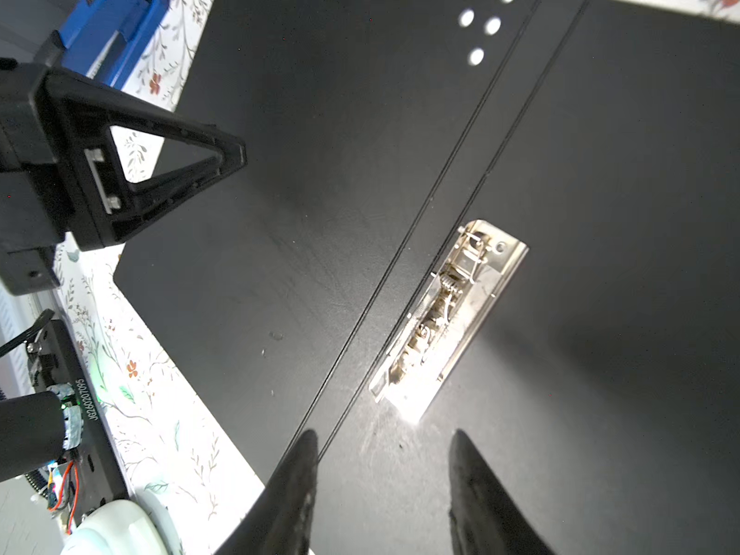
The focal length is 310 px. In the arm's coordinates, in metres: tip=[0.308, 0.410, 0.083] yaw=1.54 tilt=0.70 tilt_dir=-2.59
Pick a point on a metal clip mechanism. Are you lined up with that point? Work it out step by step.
Metal clip mechanism: at (463, 290)
Going straight down, the gripper lands at: (440, 389)
Gap right in the image ≈ 0.014 m
Gap up in the image ≈ 0.046 m
Image right, in the arm's axes = (cos(yaw), sin(yaw)) = (cos(1.54), sin(1.54)) = (0.031, 1.000)
Image up, in the arm's axes = (-sin(yaw), cos(yaw)) = (-1.000, 0.031)
Move = gap right * image right + gap up * image up = 0.014 * (0.031, 1.000) + 0.046 * (-1.000, 0.031) = (-0.046, 0.015) m
New position = tip + move = (0.308, 0.410) + (-0.046, 0.015) = (0.262, 0.425) m
Length of the move = sqrt((-0.046)^2 + 0.015^2) = 0.048 m
Lined up (within 0.02 m)? 0.048 >= 0.02, so no
